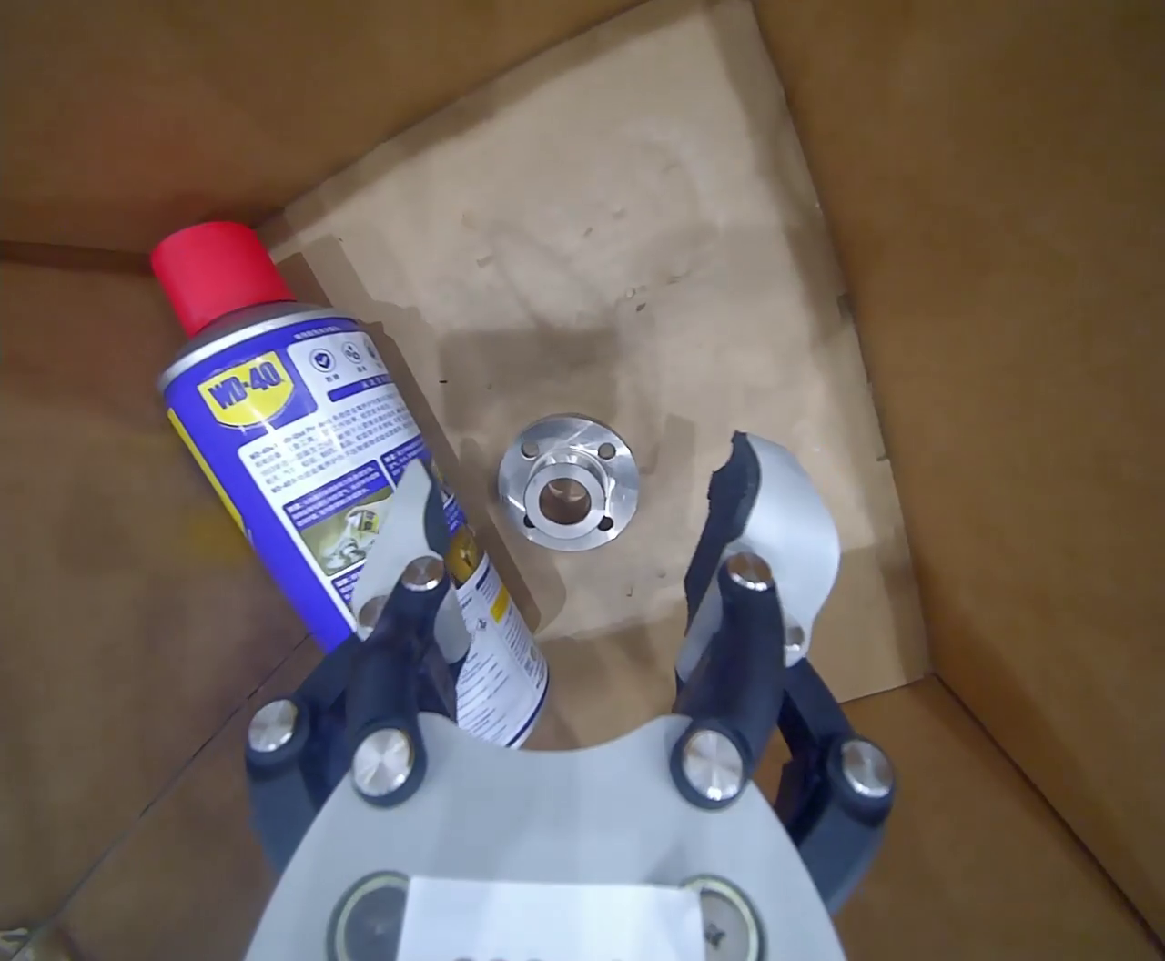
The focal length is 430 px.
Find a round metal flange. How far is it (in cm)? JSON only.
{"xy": [567, 494], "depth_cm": 16.9}
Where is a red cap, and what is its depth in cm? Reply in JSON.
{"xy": [221, 272], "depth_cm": 12.0}
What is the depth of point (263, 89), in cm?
9.8
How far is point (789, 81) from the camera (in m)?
0.124
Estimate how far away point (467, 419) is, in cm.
17.3
